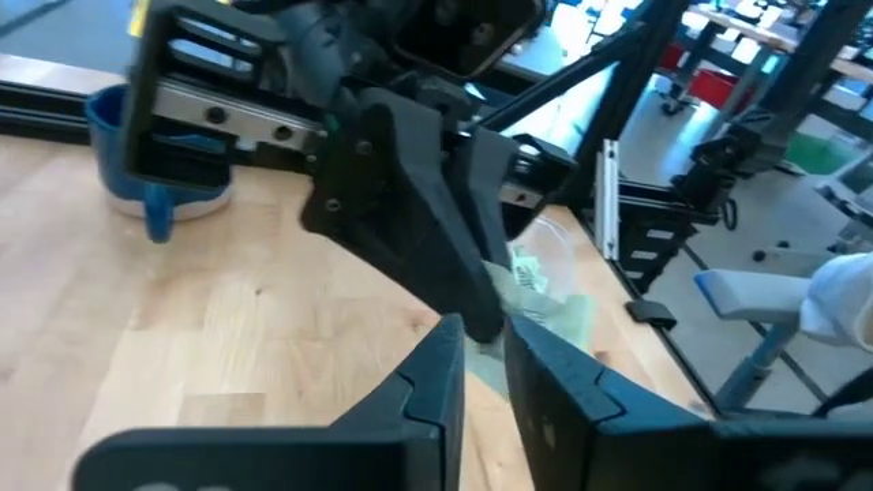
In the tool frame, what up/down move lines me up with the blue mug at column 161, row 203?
21 mm down
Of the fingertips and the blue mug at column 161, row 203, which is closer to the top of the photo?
The blue mug at column 161, row 203
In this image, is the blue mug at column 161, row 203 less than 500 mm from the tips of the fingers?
Yes
